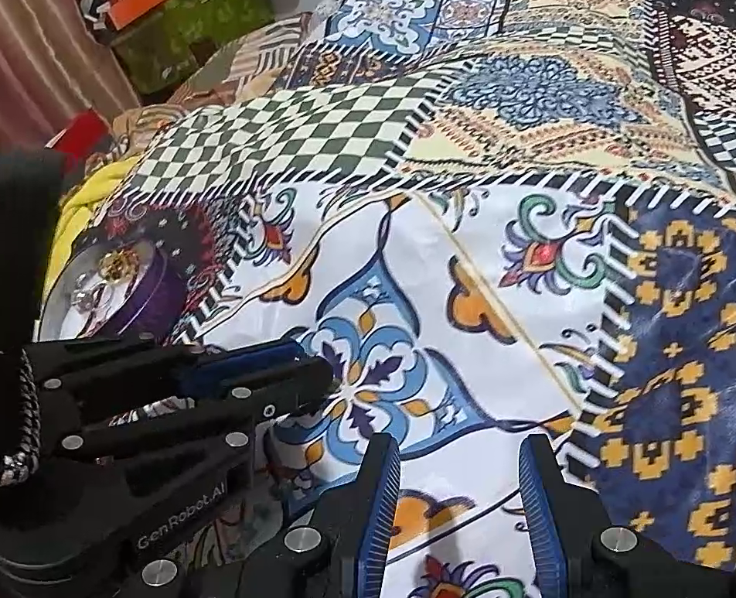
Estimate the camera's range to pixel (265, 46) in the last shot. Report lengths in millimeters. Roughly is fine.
993 mm

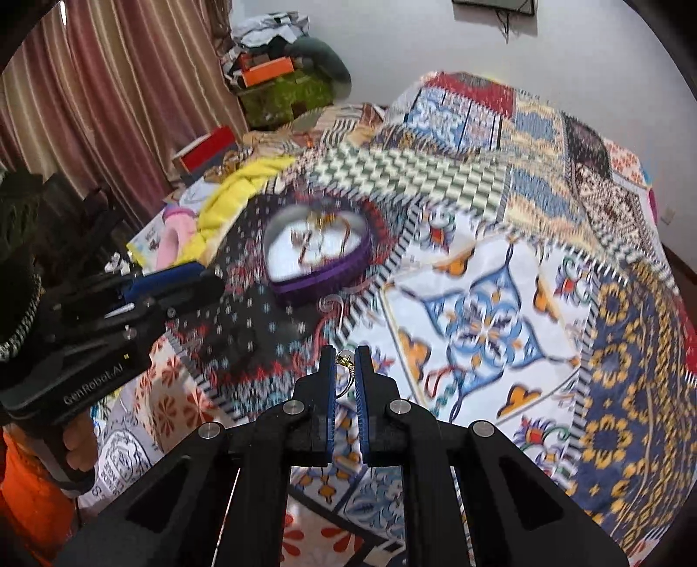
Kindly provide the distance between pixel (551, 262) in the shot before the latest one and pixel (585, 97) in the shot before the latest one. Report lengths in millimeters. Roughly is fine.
163 mm

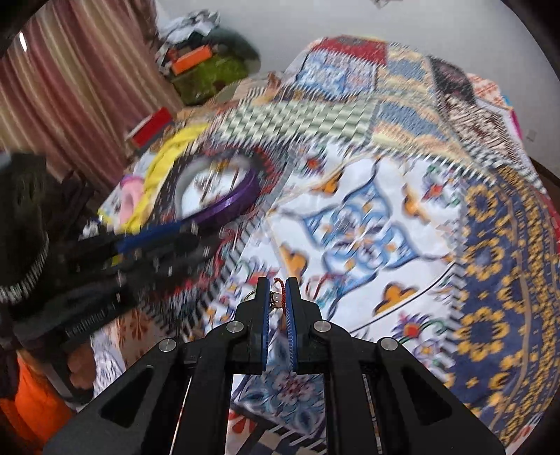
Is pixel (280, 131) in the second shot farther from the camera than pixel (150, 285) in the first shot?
yep

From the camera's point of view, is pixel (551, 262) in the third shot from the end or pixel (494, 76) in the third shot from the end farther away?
pixel (494, 76) in the third shot from the end

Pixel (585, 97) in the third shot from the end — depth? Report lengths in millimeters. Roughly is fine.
272 mm

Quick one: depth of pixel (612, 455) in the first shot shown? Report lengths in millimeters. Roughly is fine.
129 mm

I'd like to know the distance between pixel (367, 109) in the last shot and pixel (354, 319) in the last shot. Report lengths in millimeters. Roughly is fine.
272 mm

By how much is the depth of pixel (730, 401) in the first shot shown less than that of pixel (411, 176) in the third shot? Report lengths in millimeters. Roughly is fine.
69 mm

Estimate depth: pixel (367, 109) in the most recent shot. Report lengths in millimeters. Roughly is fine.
252 mm

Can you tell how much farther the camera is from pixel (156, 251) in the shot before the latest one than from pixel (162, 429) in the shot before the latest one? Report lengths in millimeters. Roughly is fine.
502 mm

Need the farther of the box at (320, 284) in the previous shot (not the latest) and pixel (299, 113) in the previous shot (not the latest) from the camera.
pixel (299, 113) in the previous shot (not the latest)

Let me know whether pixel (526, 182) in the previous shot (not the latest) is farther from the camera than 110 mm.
yep

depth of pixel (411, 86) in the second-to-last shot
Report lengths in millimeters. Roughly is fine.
567 mm

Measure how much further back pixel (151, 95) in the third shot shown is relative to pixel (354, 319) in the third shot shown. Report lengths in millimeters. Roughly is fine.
1142 mm

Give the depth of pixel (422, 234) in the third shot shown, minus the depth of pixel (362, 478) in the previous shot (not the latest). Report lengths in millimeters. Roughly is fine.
27 mm

